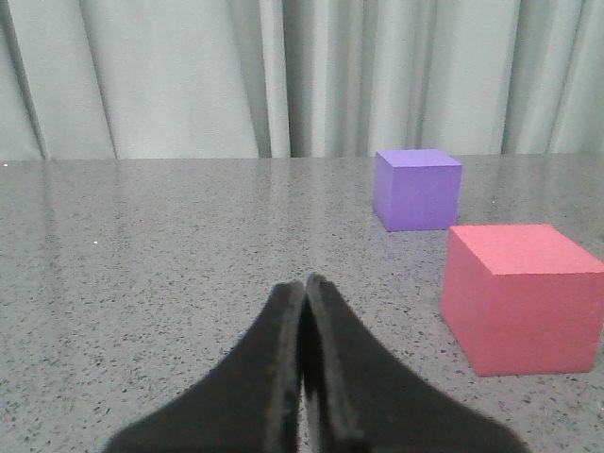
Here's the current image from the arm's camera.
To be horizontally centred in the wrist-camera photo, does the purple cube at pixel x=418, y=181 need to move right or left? Left.
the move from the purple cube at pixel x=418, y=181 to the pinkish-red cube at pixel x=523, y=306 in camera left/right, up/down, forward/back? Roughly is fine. 0.01 m right, then 0.07 m down, then 0.17 m back.
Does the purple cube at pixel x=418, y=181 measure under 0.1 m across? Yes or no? Yes.
